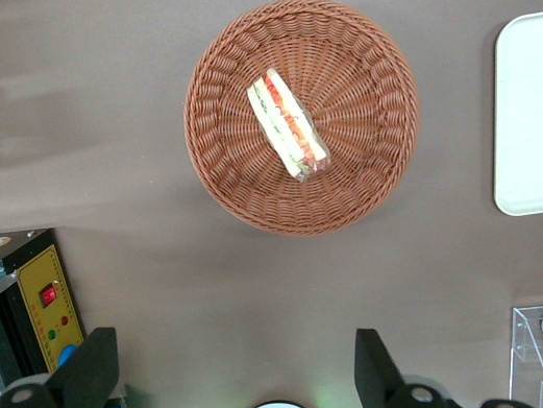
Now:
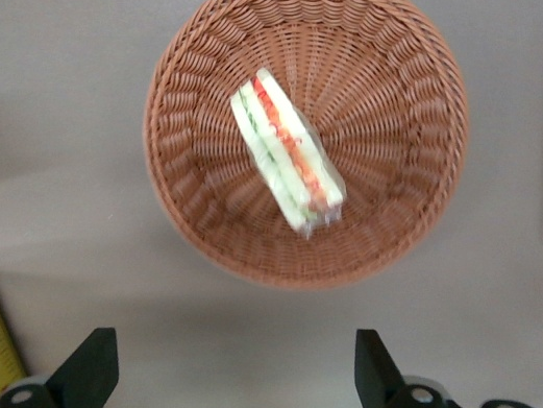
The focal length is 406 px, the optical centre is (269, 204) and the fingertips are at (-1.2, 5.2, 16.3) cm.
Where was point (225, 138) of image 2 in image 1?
[242, 120]
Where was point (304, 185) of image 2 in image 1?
[300, 147]
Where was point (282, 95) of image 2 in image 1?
[285, 87]
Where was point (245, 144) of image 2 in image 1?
[257, 123]
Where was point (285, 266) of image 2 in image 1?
[285, 218]
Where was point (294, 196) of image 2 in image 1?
[292, 155]
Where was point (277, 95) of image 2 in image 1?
[281, 86]
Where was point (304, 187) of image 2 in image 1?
[300, 148]
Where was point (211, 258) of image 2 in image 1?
[230, 210]
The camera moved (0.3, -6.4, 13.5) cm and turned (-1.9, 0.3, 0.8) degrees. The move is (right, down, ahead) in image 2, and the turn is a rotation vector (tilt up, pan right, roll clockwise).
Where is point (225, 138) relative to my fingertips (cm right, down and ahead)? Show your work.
Match in image 1: (242, 120)
Lens distortion: small
Corrected for the turn = (242, 120) rotated by (1.9, -0.3, -0.8) degrees = (238, 106)
Shift in y = 106 - 138 = -32 px
Pixels from centre = 106 - 204 = -98 px
Depth = (focal length * move down - pixels from centre * move ahead) / shift = (406 * (-6.4) - (-98) * 13.5) / (-32) = (-2598.4 - (-1323)) / (-32) = -1275.4 / (-32) = 39.9 cm
Right of the camera = (x - centre x) * depth / focal length = (225 - 269) * 39.9 / 406 = -4.3 cm
Down from the camera = (y - centre y) * depth / focal length = (138 - 204) * 39.9 / 406 = -6.5 cm
From the fingertips = (right, down, depth) - fingertips = (-4.3, -6.5, 39.9) - (-1.2, 5.2, 16.3) = (-3.1, -11.7, 23.6) cm
Would closing now pinch that exact spot? no
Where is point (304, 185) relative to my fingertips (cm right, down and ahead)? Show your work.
Match in image 1: (300, 147)
Lens distortion: small
Corrected for the turn = (300, 147) rotated by (1.9, -0.3, -0.8) degrees = (297, 133)
Shift in y = 133 - 185 = -52 px
Pixels from centre = 133 - 204 = -71 px
Depth = (focal length * move down - pixels from centre * move ahead) / shift = (406 * (-6.4) - (-71) * 13.5) / (-52) = (-2598.4 - (-958.5)) / (-52) = -1639.9 / (-52) = 31.5 cm
Right of the camera = (x - centre x) * depth / focal length = (304 - 269) * 31.5 / 406 = 2.7 cm
Down from the camera = (y - centre y) * depth / focal length = (185 - 204) * 31.5 / 406 = -1.5 cm
From the fingertips = (right, down, depth) - fingertips = (2.7, -1.5, 31.5) - (-1.2, 5.2, 16.3) = (3.9, -6.7, 15.2) cm
Would closing now pinch that exact spot? no
